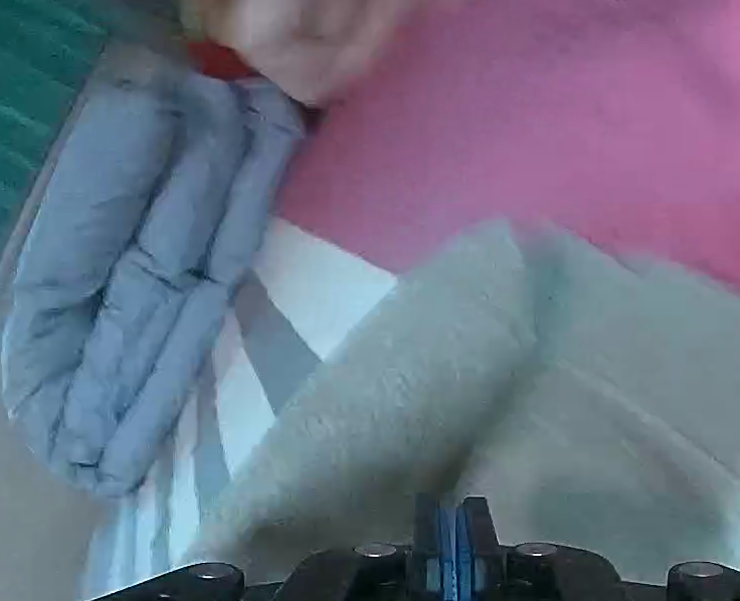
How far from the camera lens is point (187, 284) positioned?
0.860 m

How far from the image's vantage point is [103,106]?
33.24 inches

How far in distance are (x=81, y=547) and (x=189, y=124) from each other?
130.4cm

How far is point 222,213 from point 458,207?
1.780 ft

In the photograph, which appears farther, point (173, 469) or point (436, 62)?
point (173, 469)

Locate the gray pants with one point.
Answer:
(405, 405)

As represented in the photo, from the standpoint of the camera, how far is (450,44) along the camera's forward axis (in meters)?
0.522

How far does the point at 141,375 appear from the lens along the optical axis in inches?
34.22

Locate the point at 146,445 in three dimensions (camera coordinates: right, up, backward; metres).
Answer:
(-0.274, -0.172, -0.863)

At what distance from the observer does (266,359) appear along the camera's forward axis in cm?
58.0

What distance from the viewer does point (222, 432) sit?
0.608 m

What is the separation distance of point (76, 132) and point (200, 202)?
191mm

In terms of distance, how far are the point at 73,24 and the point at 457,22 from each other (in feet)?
4.657

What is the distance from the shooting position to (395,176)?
19.17 inches

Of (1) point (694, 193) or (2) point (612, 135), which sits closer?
(1) point (694, 193)

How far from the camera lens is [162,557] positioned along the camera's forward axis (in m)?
0.637

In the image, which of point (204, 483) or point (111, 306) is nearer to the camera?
point (204, 483)

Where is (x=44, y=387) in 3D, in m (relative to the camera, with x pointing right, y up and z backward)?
(-0.408, -0.104, -0.863)
